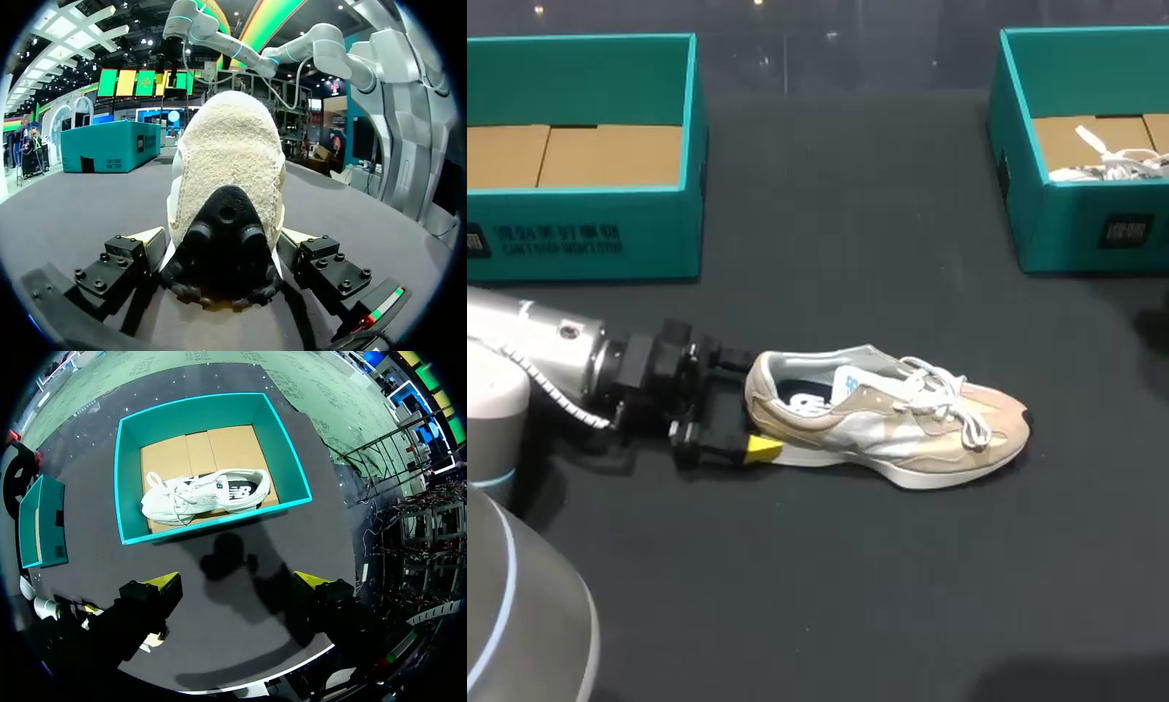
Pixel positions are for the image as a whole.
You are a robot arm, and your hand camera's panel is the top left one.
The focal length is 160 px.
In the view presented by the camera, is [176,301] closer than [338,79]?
Yes

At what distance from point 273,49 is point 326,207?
74.5cm

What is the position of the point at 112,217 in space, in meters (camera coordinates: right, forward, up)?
(-0.152, 0.155, -0.056)

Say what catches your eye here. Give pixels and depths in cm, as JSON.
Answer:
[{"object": "beige shoe", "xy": [230, 168], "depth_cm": 6.2}]

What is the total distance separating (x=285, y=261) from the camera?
0.298ft

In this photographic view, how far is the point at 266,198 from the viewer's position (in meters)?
0.060

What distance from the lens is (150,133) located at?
1.730 feet

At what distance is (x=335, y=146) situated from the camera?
3602 millimetres

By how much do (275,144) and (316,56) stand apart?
0.510 meters

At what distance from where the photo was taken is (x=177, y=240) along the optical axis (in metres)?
0.072

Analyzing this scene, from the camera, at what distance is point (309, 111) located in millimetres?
2425

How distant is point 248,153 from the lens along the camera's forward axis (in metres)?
0.063

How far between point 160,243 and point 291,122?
9.694ft

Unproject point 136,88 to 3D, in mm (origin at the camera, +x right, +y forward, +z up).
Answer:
(-3399, 4304, 3211)

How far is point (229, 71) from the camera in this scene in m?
2.020

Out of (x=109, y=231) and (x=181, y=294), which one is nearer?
(x=181, y=294)

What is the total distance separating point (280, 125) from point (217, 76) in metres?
1.367

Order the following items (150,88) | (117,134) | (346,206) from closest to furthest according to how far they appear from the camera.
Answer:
(346,206) < (117,134) < (150,88)
